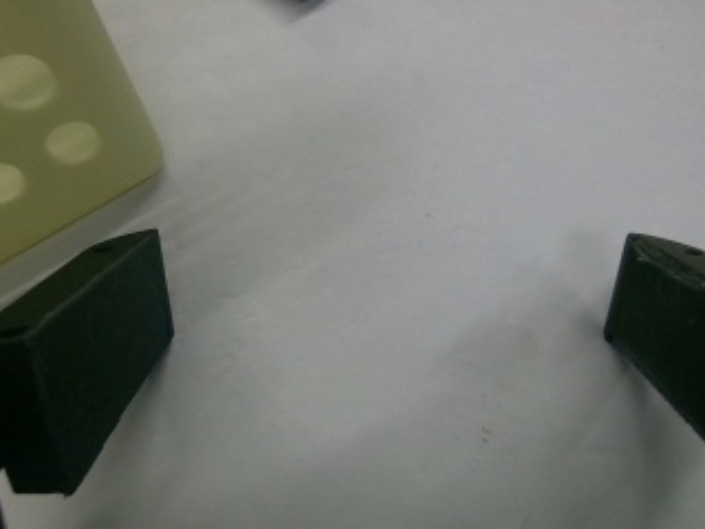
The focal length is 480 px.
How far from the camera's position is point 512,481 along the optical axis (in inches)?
3.39

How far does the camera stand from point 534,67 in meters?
0.129

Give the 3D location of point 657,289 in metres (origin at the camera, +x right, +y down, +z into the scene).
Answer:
(0.048, 0.004, 0.074)

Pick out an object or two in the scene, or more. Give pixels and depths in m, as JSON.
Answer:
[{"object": "pale grey worktop", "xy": [421, 166], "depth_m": 0.115}]

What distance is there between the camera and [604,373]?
94mm

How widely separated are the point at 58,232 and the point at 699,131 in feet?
0.518

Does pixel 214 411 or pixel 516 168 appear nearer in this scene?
pixel 214 411

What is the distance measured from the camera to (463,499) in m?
0.085

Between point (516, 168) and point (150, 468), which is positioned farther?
point (516, 168)

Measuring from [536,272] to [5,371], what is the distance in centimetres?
9.4

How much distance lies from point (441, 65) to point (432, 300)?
6.9 centimetres

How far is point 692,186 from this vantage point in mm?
113

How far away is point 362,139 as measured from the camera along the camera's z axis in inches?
4.66

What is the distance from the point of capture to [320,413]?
91 millimetres

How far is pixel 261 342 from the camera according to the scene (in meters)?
0.097

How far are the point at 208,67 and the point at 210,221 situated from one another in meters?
0.048

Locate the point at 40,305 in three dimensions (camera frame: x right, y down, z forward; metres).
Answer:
(-0.042, 0.005, 0.064)
